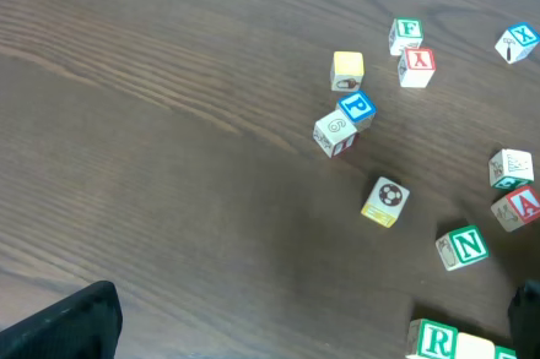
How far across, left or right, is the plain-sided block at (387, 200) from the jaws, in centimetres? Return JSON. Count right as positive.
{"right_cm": 6.7}
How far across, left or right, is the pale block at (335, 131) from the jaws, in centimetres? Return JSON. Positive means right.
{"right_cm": 2.2}
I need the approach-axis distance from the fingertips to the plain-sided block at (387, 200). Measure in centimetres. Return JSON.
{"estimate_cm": 23.4}
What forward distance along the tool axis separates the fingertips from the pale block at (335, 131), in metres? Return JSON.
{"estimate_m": 0.285}
